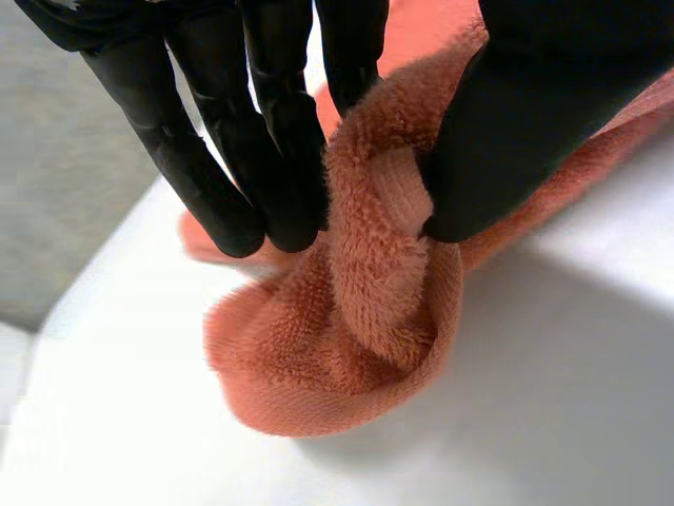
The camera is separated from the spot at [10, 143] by 47.5 cm.
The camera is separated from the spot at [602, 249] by 13.0 cm.
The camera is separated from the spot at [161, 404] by 24.9 cm.
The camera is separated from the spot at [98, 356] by 35.3 cm.
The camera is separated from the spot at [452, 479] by 12.4 cm.
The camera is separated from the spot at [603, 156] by 13.8 cm.
